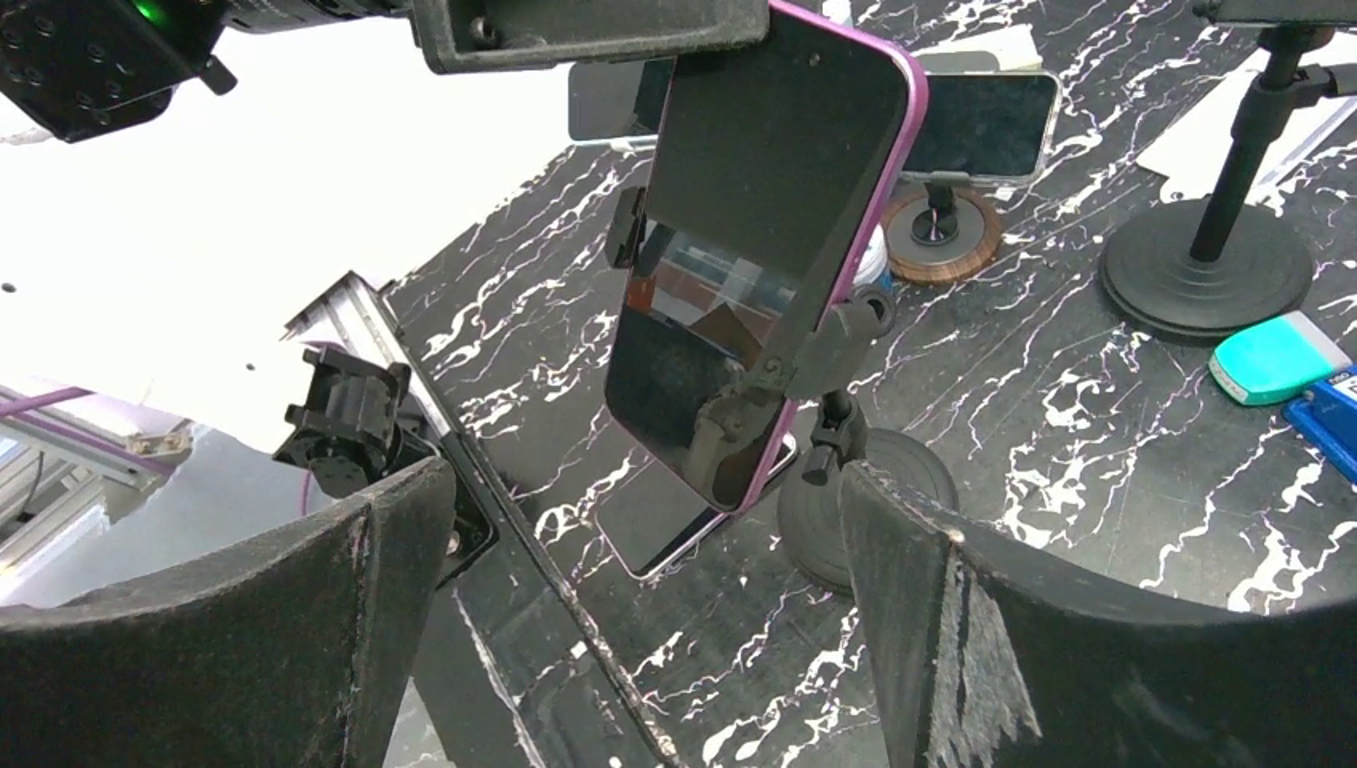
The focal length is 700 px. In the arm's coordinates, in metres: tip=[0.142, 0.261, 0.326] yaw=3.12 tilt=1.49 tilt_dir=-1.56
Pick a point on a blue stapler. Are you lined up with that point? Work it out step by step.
Blue stapler: at (1320, 412)
Spot straight below the gripper: (860, 714)
Gap right in the picture ≈ 0.270 m
Gap up in the picture ≈ 0.128 m
Picture right, in the arm's axes = (cos(yaw), sin(yaw)) = (cos(3.12), sin(3.12)) = (-1.000, 0.022)
Picture up, in the arm's axes = (-sin(yaw), cos(yaw)) = (-0.022, -1.000)
Move = gap right × picture right + gap up × picture up = 0.270 × (-1.000, 0.022) + 0.128 × (-0.022, -1.000) = (-0.273, -0.122) m
New position = tip + move = (0.142, 0.261) + (-0.273, -0.122) = (-0.131, 0.139) m
Distance to move = √((-0.273)² + (-0.122)²) = 0.299 m
Lined up (within 0.02 m)? 0.299 ≥ 0.02, so no
